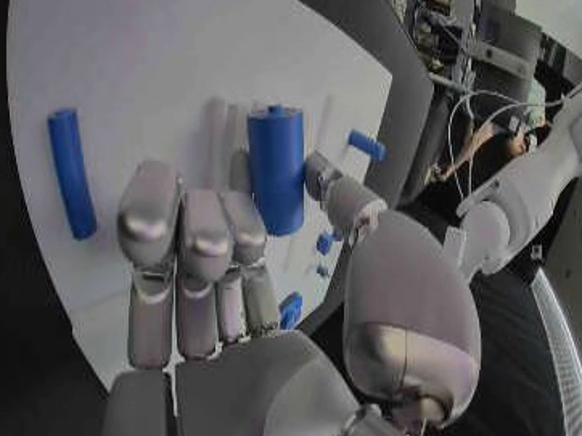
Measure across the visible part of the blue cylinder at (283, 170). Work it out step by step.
Actual size ≈ 3.3 cm
Opposite edges: (251, 170), (303, 170)
Size in the image = 303 - 251 = 52 px
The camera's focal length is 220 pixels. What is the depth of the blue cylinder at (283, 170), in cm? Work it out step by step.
Depth = focal length · actual size / size in the image = 220 · 3.3 / 52 = 14.0 cm
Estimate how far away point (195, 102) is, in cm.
11.7
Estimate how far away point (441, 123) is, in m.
1.252
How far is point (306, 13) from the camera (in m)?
0.144
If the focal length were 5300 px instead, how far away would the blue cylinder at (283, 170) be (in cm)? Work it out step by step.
Depth = focal length · actual size / size in the image = 5300 · 3.3 / 52 = 336.3 cm
